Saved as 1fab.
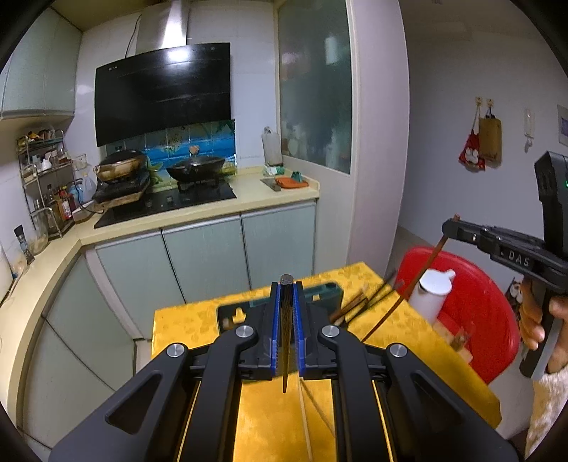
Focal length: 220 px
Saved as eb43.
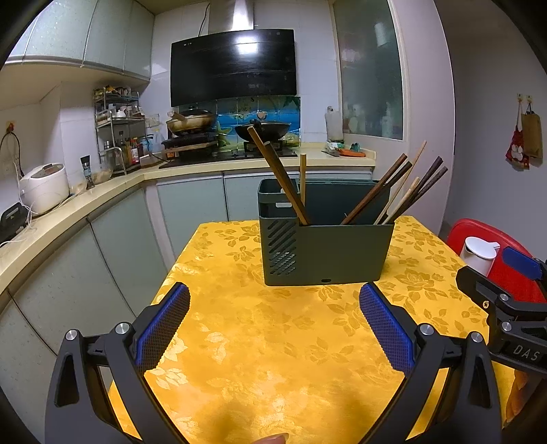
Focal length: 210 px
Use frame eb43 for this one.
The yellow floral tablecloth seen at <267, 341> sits 0.250 meters from the camera.
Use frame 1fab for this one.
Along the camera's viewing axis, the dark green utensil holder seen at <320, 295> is 0.353 meters out.
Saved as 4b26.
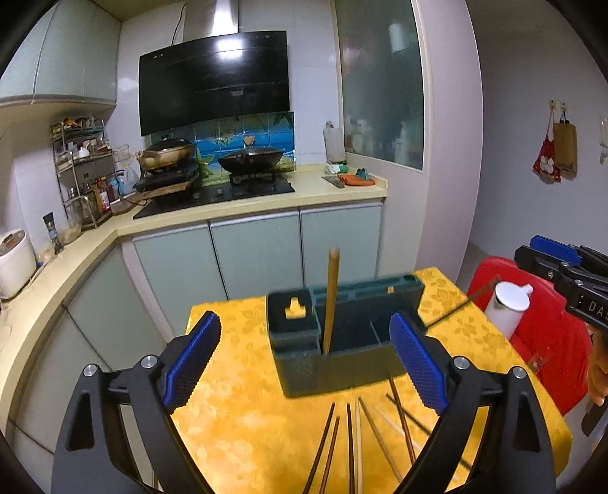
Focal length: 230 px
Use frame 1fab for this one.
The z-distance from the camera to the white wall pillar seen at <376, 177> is 0.824 meters.
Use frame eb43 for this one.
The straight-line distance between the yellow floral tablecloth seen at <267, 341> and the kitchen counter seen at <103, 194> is 0.797 meters.
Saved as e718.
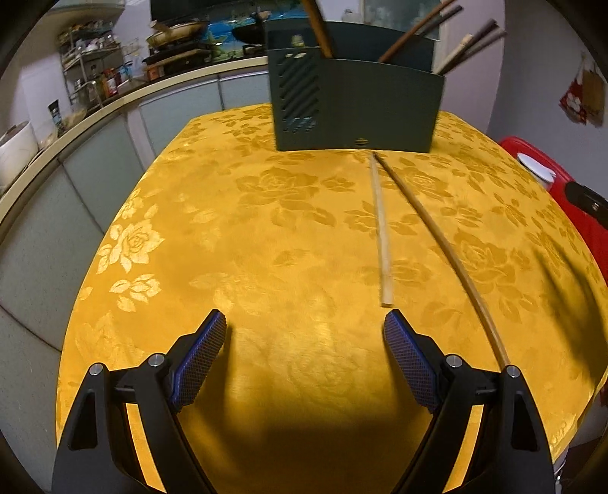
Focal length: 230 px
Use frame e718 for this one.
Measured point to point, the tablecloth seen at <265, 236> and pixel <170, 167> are 0.207 meters apart.
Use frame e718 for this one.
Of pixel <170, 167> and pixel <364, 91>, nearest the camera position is pixel <364, 91>.
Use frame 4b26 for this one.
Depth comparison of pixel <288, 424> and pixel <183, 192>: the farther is pixel <183, 192>.
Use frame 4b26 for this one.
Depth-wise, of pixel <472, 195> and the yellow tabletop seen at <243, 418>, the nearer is the yellow tabletop seen at <243, 418>.
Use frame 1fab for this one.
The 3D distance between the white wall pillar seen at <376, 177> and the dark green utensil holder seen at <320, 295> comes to 0.665 meters.
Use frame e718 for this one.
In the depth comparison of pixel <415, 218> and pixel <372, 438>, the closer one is pixel <372, 438>.
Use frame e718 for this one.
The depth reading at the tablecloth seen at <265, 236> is 0.174 meters.
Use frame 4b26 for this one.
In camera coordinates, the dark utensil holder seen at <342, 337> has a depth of 0.310 meters.
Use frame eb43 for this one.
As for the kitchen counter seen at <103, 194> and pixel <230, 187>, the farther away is pixel <230, 187>.
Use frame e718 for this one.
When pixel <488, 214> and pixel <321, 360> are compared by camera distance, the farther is pixel <488, 214>.
